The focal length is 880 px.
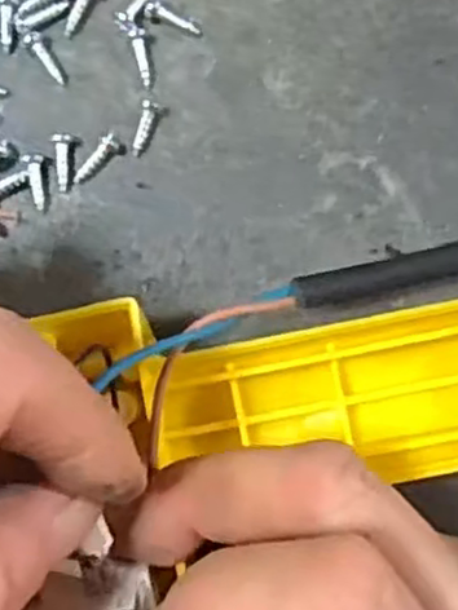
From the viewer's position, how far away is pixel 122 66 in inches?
8.28

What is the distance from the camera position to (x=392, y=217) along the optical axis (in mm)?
207

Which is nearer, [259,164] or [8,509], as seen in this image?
[8,509]

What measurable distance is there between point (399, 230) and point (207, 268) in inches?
1.80

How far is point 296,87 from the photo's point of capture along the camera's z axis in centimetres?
21.0

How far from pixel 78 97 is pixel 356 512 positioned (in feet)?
0.393

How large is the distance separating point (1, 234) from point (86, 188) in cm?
2.3

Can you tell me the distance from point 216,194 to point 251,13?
4.5 cm

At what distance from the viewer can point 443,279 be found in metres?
0.189

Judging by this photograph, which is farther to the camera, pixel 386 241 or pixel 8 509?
pixel 386 241

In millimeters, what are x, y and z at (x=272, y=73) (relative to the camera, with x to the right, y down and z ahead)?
(10, -56, 210)

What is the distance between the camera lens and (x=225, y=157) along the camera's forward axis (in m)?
0.209

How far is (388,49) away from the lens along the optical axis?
0.209m

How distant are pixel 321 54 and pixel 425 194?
0.137ft

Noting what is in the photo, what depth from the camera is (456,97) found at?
0.687 feet

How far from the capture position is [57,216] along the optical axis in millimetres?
210

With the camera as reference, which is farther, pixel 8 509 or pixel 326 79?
pixel 326 79

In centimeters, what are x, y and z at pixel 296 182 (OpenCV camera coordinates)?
(1.6, -2.9, 20.8)

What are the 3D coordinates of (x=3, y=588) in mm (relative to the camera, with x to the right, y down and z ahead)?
(-34, 42, 135)

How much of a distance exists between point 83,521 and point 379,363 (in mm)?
74

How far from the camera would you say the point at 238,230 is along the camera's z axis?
20.8 cm
